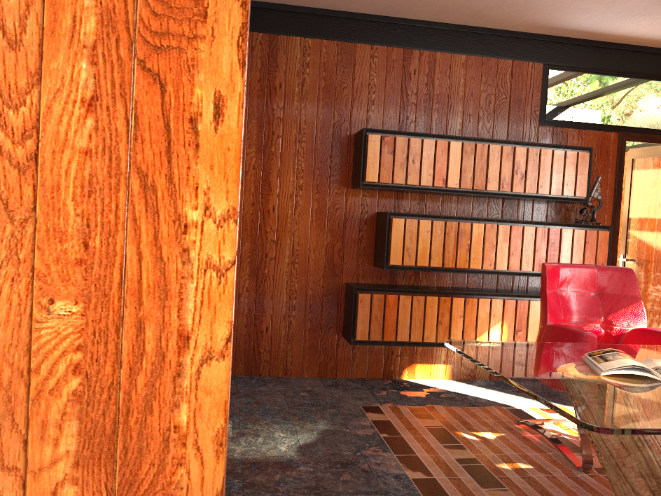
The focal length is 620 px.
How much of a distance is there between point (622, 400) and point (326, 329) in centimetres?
274

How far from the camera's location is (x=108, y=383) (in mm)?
865

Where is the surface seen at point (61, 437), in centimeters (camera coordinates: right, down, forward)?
(-37, 26, 86)

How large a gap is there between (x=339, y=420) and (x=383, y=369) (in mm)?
1074

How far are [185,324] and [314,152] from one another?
11.7 feet

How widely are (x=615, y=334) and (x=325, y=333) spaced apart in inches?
74.6

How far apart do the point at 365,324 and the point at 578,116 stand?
7.51ft

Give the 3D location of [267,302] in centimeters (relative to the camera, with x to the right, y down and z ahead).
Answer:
(-44, 38, 435)

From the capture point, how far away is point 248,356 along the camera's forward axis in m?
4.35

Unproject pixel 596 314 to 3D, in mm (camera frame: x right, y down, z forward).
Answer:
(1514, 377, 3534)

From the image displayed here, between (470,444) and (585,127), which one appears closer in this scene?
(470,444)

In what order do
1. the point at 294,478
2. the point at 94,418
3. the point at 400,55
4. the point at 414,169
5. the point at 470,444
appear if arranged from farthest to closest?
the point at 400,55
the point at 414,169
the point at 470,444
the point at 294,478
the point at 94,418

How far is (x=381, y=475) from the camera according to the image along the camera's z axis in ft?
9.07

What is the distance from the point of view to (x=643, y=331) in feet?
10.8

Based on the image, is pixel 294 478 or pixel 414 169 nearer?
pixel 294 478

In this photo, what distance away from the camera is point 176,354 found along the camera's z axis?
0.88 metres

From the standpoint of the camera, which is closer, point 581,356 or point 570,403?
point 570,403

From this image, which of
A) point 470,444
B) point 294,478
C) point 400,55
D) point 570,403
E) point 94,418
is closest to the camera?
point 94,418

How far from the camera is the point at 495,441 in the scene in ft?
10.8

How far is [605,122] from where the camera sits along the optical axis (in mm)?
4717

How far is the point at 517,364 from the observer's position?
225 cm

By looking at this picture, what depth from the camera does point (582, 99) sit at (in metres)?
4.68

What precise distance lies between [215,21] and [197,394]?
527mm
